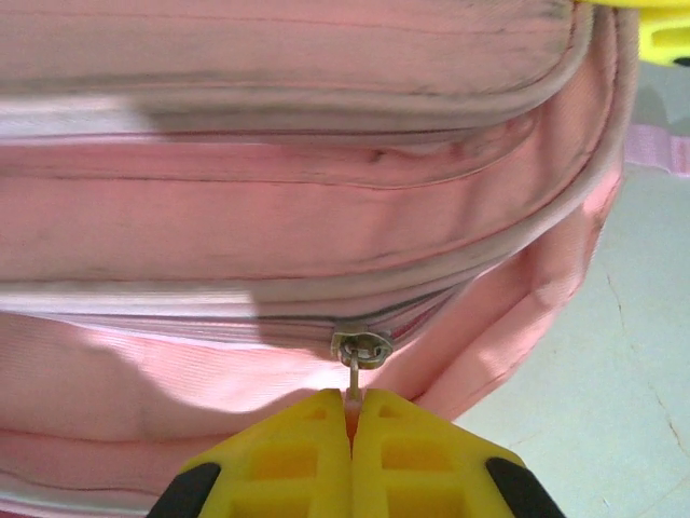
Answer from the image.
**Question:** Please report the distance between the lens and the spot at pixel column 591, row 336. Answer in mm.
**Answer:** 230 mm

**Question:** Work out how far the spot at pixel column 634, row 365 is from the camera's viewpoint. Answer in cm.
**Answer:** 23.5 cm

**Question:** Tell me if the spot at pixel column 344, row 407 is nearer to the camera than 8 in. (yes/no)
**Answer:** Yes

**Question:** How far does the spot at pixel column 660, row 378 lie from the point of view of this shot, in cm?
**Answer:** 23.8 cm

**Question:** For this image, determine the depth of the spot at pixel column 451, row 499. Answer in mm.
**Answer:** 59 mm

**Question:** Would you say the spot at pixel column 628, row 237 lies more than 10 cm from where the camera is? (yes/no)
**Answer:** Yes

